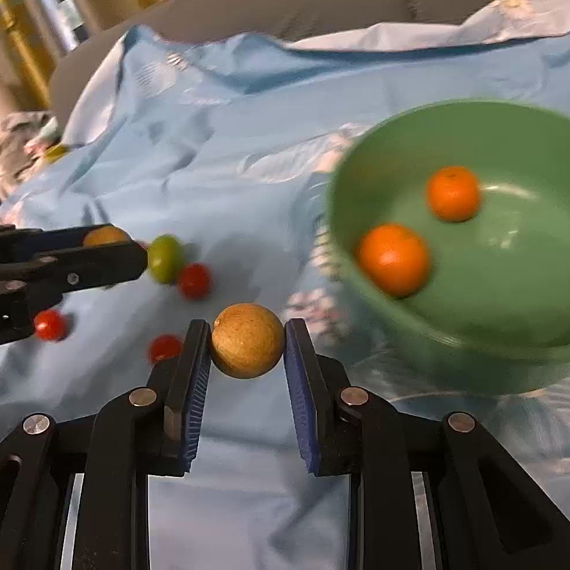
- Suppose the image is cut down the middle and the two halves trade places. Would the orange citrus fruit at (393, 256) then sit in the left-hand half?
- yes
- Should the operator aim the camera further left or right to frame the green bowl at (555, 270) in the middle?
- right
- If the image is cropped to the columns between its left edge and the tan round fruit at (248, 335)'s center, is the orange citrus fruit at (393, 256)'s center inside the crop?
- no
